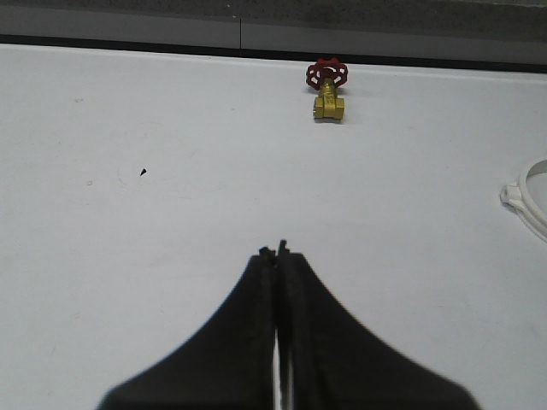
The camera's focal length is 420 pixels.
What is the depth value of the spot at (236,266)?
35.9 cm
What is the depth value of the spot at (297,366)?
7.3 cm
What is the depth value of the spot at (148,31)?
56.5 cm
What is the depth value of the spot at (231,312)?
8.9 cm
